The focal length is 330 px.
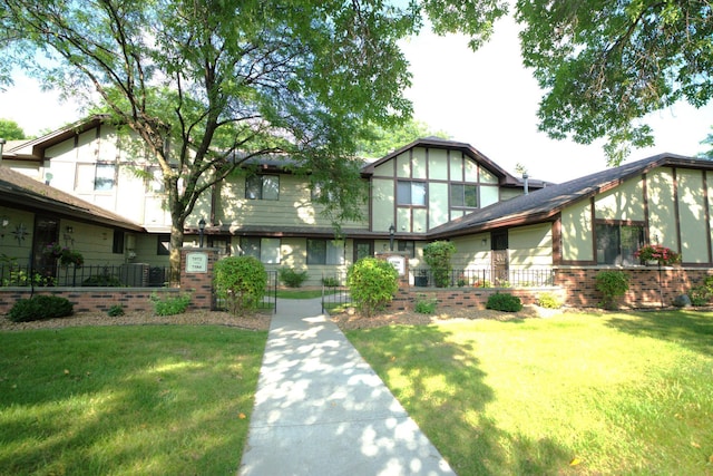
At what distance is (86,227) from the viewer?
42.5 ft

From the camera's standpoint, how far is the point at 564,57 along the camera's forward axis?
8.05m

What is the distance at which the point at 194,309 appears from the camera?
8352 mm

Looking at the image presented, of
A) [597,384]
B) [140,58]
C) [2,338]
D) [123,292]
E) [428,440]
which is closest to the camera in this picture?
[428,440]

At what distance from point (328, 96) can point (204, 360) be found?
5.14 meters

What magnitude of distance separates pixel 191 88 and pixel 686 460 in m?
13.2

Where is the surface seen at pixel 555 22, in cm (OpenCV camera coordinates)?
(437, -472, 732)

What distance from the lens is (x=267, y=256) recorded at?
17.1 m

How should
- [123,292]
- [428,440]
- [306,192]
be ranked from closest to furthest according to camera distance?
1. [428,440]
2. [123,292]
3. [306,192]

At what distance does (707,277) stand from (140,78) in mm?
18888

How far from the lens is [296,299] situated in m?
12.8

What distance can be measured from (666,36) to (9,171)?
63.8 ft

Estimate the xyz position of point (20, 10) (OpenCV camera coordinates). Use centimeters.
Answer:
(-808, -547, 802)

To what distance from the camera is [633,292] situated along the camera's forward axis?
11.1m

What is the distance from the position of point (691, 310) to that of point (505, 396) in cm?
1073

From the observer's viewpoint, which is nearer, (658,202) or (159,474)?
(159,474)

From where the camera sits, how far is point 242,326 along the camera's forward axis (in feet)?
23.9

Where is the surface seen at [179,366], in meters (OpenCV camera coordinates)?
(-2.40, 1.74, 4.53)

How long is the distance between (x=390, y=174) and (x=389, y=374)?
14.9 m

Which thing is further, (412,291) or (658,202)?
(658,202)

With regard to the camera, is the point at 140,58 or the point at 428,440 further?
the point at 140,58

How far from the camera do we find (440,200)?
737 inches

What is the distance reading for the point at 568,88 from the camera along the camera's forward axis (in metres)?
8.46
